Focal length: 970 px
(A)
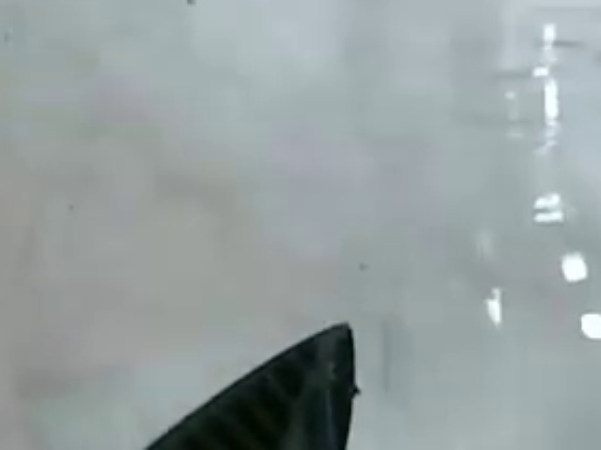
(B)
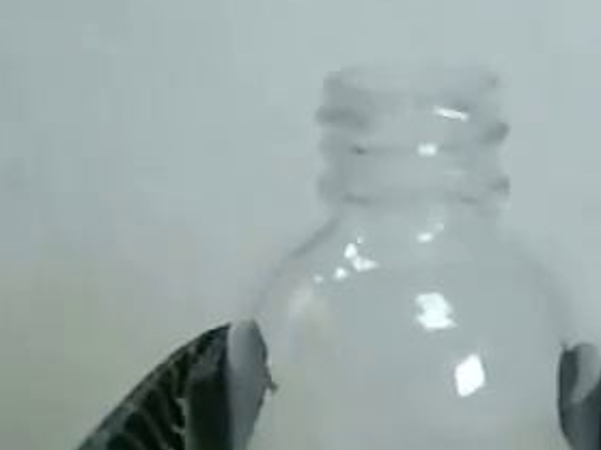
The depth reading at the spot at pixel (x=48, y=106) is 0.279 m.
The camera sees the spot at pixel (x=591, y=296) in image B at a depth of 0.239 m.
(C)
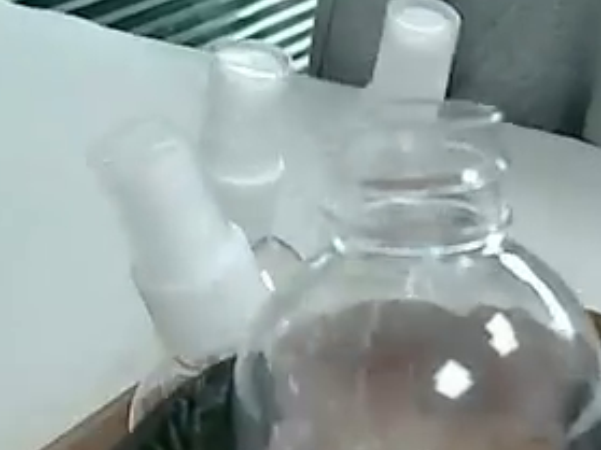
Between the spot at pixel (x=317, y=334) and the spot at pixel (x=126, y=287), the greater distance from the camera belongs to the spot at pixel (x=126, y=287).
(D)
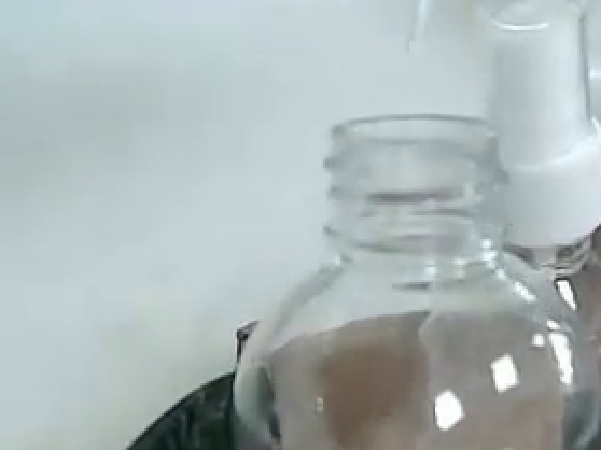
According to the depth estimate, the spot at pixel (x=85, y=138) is 0.385 m from the camera.
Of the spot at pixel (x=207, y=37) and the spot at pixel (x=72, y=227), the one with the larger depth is the spot at pixel (x=207, y=37).
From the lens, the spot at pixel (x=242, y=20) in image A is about 0.144 m away.
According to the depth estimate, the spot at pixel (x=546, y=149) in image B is 0.253 m from the camera.
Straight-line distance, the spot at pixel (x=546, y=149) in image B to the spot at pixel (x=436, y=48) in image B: 0.042 m.
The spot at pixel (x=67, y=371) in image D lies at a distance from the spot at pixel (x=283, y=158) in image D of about 0.131 m.
